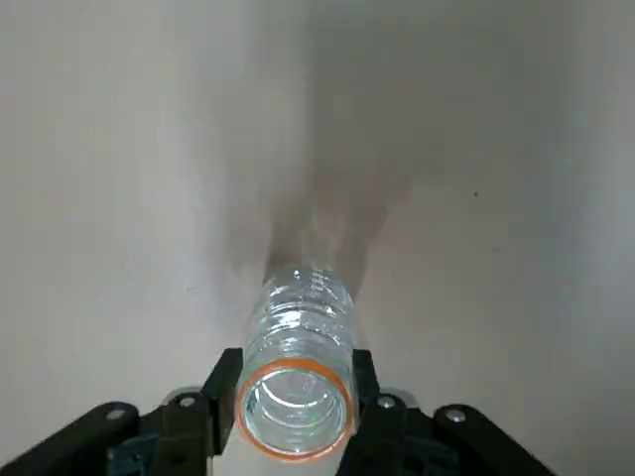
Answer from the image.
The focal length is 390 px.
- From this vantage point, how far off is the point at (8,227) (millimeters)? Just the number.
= 220
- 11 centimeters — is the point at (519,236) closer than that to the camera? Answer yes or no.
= No
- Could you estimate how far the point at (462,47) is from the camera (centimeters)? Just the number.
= 19.6
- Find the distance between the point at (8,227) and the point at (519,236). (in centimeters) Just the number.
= 29.3
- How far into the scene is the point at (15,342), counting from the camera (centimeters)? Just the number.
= 23.7
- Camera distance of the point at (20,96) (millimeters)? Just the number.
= 203
